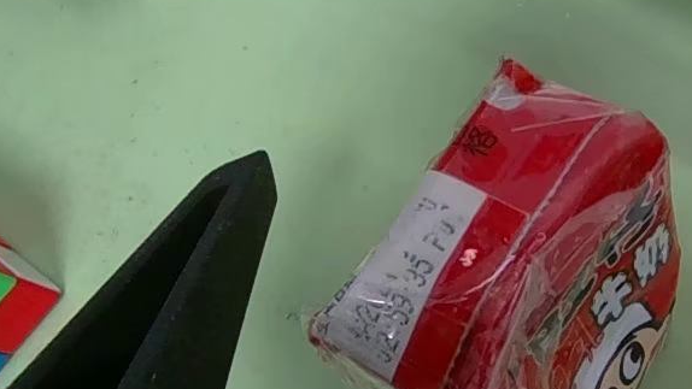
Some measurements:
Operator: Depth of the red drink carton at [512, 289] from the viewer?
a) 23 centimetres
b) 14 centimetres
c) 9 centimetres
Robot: c) 9 centimetres
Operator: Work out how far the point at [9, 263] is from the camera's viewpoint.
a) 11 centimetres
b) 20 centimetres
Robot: b) 20 centimetres
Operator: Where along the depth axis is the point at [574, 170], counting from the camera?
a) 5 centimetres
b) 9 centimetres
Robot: b) 9 centimetres
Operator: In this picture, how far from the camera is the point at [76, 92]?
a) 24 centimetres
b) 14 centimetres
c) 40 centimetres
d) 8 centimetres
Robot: a) 24 centimetres
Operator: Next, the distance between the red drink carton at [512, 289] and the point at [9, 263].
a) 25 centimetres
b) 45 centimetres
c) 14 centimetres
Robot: c) 14 centimetres
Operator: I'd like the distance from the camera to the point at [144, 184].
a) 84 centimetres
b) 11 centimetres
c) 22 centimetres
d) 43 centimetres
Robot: c) 22 centimetres
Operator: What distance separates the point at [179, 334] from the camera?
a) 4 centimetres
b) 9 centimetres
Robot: b) 9 centimetres
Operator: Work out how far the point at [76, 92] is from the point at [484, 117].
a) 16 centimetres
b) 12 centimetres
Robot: a) 16 centimetres
